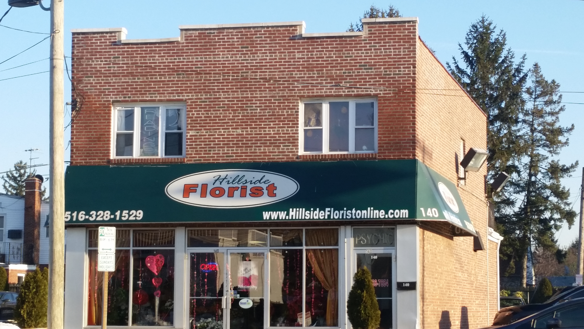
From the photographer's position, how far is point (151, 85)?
1733 centimetres

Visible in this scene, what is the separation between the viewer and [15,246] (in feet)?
136

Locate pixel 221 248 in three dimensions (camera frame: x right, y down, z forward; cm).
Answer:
(-169, 201, 1689)

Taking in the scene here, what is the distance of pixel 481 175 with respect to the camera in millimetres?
24531

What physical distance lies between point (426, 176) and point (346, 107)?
2.49 meters

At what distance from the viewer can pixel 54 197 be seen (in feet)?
40.4

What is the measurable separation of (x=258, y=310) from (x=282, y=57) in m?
6.02

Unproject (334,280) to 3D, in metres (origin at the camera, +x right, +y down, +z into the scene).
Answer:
(0.99, 2.69, 16.48)

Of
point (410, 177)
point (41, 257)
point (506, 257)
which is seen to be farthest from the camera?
point (506, 257)

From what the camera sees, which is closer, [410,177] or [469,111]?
[410,177]

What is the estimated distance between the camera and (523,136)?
51188mm

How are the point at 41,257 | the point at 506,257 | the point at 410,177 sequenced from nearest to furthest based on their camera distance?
the point at 410,177
the point at 41,257
the point at 506,257

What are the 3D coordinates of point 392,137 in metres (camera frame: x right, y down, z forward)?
(2.34, -0.64, 16.45)

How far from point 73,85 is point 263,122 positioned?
4.92 m

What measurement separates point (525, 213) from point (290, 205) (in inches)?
1537

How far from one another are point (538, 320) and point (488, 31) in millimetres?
42210

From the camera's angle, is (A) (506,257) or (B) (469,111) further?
(A) (506,257)

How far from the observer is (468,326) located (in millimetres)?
20578

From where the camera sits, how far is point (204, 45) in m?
17.3

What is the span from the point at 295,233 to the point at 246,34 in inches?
195

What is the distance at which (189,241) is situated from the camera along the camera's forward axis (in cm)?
1698

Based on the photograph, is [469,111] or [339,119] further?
[469,111]

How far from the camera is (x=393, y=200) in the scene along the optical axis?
1572 centimetres
